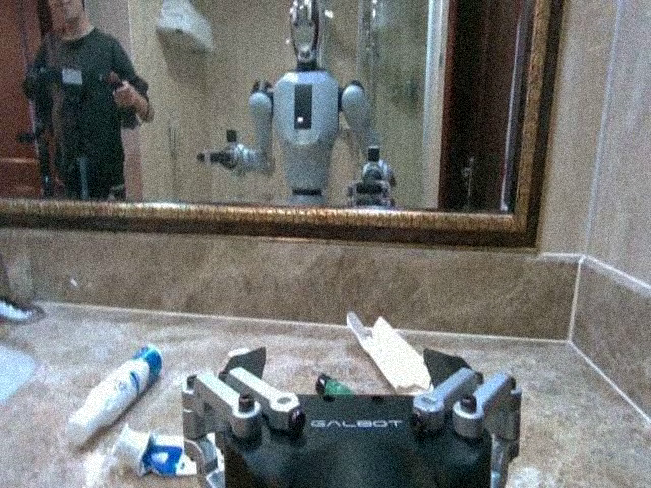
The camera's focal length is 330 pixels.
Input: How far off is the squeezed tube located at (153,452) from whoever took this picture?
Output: 37.5 cm
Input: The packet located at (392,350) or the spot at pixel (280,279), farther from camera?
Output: The spot at pixel (280,279)
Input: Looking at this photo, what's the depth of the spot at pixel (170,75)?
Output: 244.7 cm
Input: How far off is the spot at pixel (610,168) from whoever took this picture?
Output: 61.0 cm
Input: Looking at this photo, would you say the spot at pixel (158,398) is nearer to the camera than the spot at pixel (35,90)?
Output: Yes
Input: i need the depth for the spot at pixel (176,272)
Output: 68.8 cm
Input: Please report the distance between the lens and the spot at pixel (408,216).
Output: 64.4 cm
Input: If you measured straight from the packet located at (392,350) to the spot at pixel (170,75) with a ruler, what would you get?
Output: 254.5 cm
